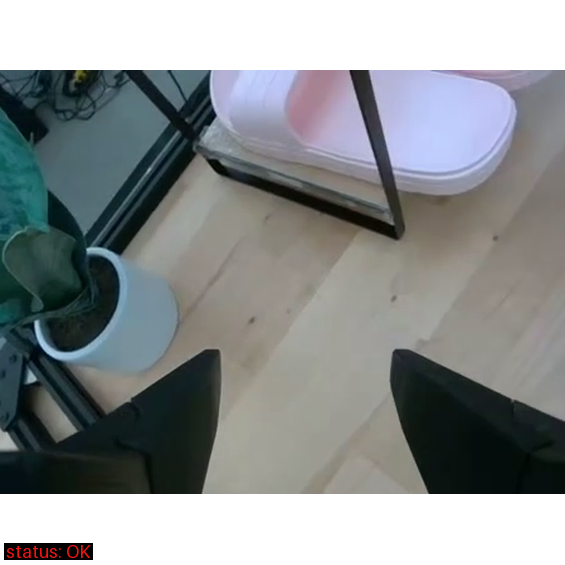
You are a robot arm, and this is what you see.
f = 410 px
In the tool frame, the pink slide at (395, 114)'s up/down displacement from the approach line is 8.0 cm up.
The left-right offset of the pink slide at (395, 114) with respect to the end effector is 7.4 cm to the right.
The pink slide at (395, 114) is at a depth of 27.9 cm.
